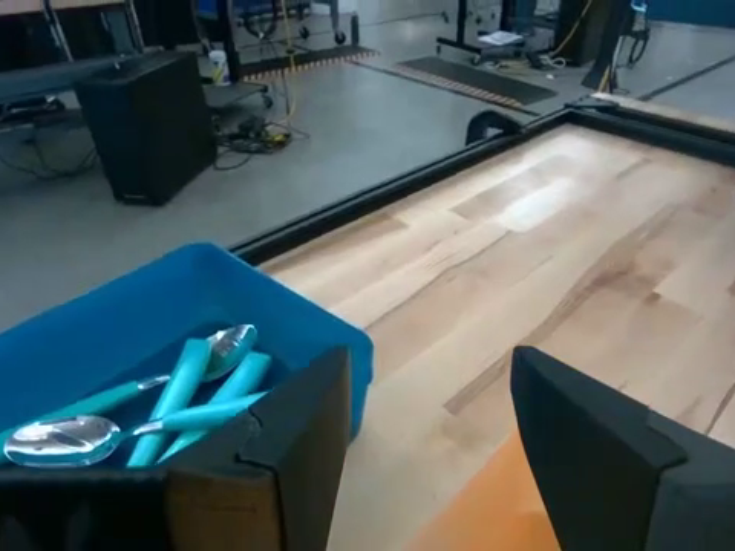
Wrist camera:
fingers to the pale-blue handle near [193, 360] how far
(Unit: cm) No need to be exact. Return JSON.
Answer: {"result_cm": 27}
